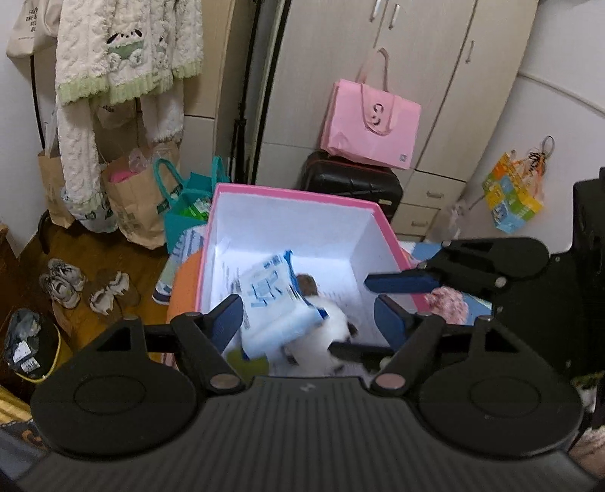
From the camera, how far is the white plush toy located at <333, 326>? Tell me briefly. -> 0.250 m.
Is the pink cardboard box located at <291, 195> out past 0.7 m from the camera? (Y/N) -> N
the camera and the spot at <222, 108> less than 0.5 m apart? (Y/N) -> N
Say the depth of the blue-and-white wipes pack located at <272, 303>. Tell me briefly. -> 0.258 m or so.
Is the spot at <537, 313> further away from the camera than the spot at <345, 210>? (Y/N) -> N
